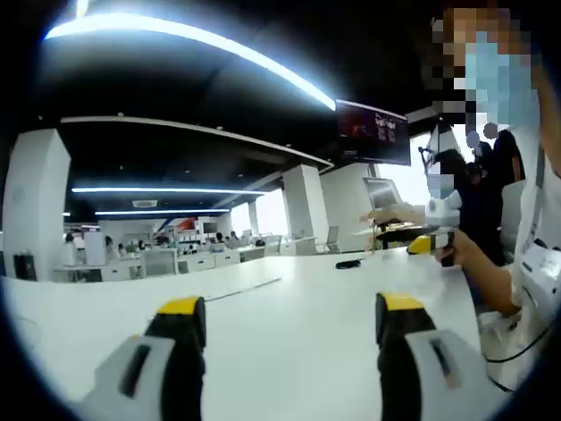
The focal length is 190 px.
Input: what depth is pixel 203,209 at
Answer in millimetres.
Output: about 6309 millimetres
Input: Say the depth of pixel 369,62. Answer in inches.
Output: about 73.0 inches
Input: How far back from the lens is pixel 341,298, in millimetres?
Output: about 358 millimetres
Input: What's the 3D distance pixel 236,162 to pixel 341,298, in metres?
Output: about 4.340 metres
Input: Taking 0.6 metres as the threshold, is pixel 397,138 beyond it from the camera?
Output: yes
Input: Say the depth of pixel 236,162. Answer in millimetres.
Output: about 4313 millimetres
